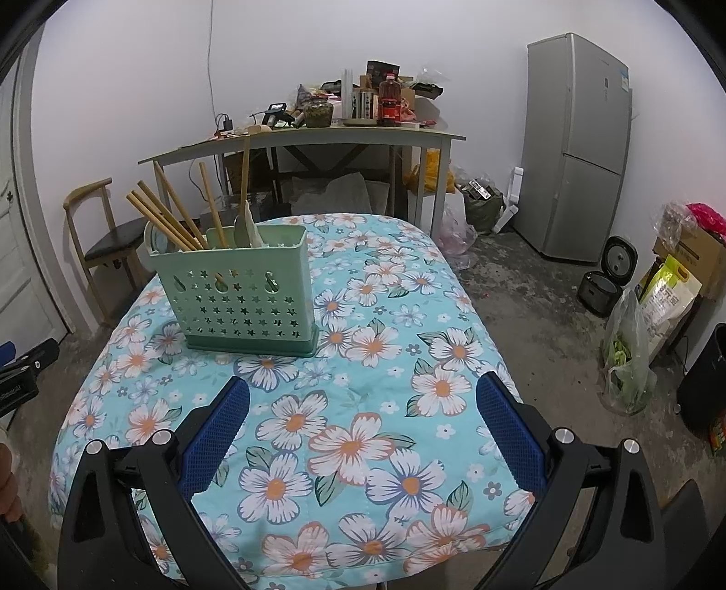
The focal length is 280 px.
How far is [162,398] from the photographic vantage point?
9.90 inches

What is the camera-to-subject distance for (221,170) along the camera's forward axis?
1.359 m

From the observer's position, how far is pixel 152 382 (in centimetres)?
26.7

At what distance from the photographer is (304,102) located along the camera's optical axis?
144.5cm

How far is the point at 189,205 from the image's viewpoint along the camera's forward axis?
5.786ft

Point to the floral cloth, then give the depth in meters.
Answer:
[364, 456], 0.222 meters

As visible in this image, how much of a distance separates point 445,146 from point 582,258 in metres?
1.643

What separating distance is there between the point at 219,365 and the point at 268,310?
9.8 cm

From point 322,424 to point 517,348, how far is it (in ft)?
3.349

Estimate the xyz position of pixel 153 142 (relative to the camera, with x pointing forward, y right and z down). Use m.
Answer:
(1.230, -1.340, -0.988)

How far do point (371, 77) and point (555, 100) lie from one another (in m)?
1.220

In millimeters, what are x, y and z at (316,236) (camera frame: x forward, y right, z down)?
(580, -98, -122)

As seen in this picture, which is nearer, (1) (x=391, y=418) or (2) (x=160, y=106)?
(1) (x=391, y=418)

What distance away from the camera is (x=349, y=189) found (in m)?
1.396

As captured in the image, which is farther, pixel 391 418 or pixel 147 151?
pixel 147 151

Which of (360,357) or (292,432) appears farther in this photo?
(360,357)

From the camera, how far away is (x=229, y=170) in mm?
1464

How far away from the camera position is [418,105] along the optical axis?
67.81 inches
